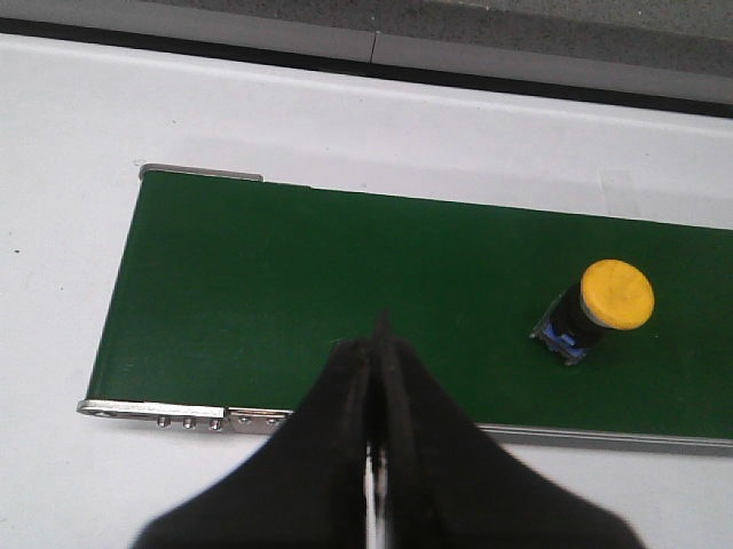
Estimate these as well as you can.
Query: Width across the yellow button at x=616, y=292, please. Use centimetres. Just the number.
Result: 3.6
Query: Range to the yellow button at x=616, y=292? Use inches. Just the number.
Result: 11.6
